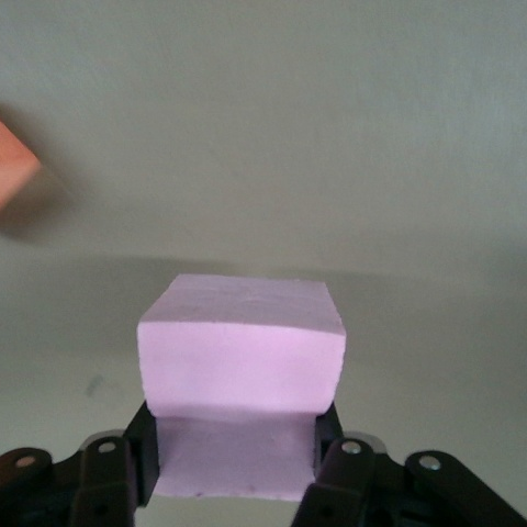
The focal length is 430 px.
Find the true width of the pink block at (243,354). Measure in cm. 5.9 centimeters
For this image, determine the depth of the pink block at (243,354). Measure in cm. 12.8 centimeters
